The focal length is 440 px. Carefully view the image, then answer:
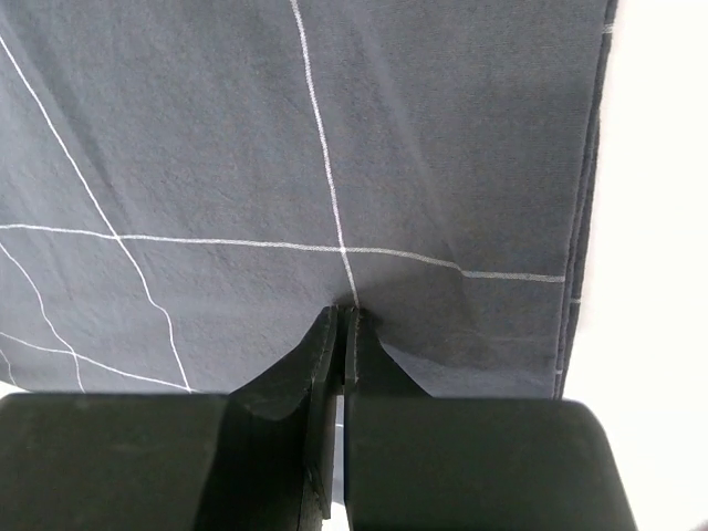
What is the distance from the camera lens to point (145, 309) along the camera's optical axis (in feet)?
0.63

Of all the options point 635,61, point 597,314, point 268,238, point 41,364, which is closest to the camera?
point 635,61

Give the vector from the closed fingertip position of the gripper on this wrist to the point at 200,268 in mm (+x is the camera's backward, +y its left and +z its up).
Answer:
(-11, 55, 17)

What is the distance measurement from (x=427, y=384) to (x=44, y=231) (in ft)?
0.58

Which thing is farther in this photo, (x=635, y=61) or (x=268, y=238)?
(x=268, y=238)

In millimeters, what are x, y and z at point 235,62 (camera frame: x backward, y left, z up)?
(-113, 34, 53)

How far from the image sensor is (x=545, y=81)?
0.09 m

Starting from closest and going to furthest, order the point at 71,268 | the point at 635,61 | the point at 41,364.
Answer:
1. the point at 635,61
2. the point at 71,268
3. the point at 41,364

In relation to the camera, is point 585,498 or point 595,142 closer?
point 585,498

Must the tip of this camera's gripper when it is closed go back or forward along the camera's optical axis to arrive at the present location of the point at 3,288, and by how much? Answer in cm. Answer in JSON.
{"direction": "forward", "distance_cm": 9.0}

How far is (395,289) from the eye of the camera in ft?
0.43

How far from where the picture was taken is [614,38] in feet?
0.26

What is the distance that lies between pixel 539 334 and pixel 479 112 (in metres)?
0.06

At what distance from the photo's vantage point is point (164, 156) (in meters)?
0.14

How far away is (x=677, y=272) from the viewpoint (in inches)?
3.88

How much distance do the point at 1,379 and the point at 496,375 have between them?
369mm

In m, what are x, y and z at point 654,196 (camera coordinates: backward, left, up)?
(-0.092, -0.062, 0.014)

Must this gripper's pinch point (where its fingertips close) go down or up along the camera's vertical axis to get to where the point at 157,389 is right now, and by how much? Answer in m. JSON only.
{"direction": "down", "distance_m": 0.049}

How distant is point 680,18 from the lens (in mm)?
76

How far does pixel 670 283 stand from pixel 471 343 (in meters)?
0.05

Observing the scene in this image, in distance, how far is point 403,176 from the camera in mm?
112

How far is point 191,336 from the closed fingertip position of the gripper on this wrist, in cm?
8.1

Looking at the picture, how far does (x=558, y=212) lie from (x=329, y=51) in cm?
6.6

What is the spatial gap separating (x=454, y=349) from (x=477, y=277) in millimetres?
28

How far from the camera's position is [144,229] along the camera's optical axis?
162mm

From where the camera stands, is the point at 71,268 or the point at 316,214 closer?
the point at 316,214

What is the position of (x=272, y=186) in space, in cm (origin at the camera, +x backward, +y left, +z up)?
(-13.0, 2.7, 2.3)
